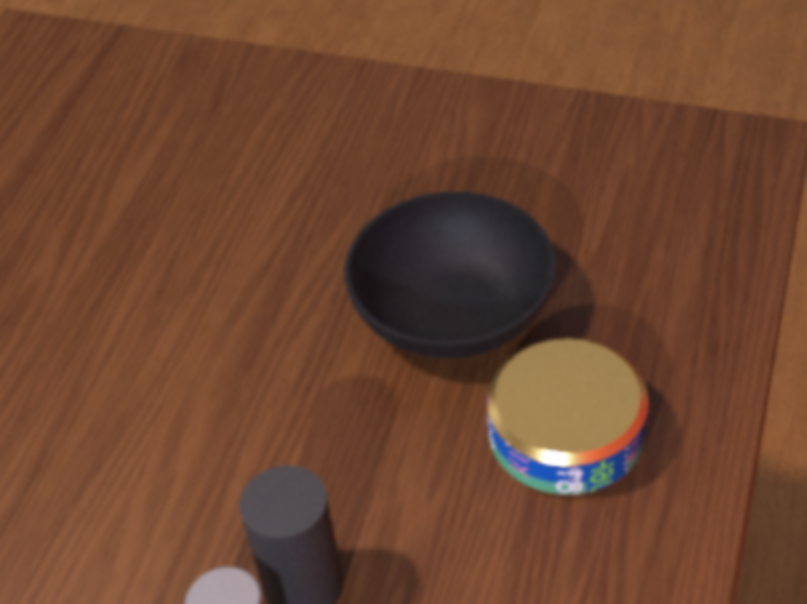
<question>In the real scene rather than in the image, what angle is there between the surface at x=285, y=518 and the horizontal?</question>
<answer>about 0 degrees</answer>
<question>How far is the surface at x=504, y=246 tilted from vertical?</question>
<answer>about 41 degrees</answer>
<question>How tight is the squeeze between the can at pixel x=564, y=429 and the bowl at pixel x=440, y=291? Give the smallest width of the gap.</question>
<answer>about 1.1 centimetres</answer>
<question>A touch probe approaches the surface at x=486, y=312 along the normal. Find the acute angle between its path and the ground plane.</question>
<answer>about 90 degrees</answer>
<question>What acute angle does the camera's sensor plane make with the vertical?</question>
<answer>about 48 degrees</answer>
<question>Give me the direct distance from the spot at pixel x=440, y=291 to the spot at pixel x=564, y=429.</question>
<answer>about 14.8 centimetres</answer>
